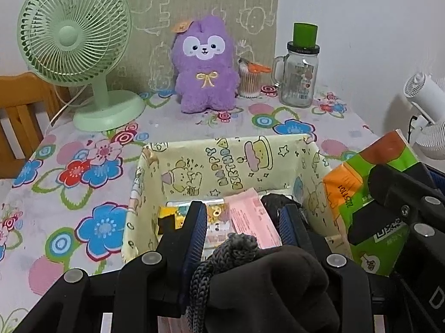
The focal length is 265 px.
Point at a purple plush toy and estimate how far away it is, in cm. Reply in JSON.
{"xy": [202, 65], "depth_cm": 52.3}
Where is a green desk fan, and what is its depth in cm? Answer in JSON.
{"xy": [76, 43], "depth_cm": 34.6}
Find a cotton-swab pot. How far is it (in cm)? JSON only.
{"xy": [250, 82], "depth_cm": 60.0}
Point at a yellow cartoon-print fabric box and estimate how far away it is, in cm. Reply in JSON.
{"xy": [221, 157], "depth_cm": 29.9}
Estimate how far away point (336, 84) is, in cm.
73.4
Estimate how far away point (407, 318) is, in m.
0.047
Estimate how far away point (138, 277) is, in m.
0.066
